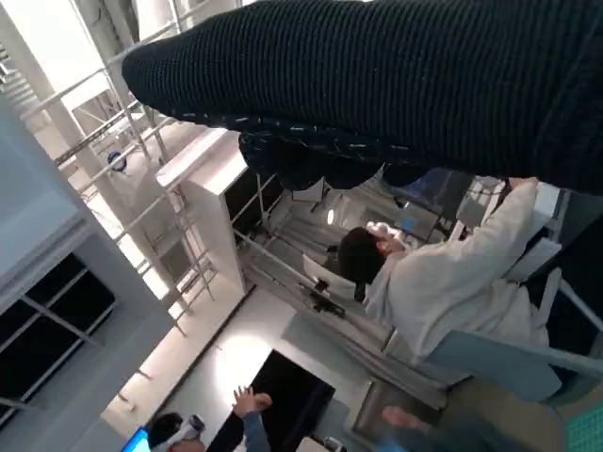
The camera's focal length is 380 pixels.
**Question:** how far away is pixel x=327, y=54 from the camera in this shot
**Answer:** ~72 mm

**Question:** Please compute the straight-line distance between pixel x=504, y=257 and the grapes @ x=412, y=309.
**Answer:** not visible

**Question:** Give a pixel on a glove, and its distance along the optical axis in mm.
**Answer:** x=396, y=76, 69 mm

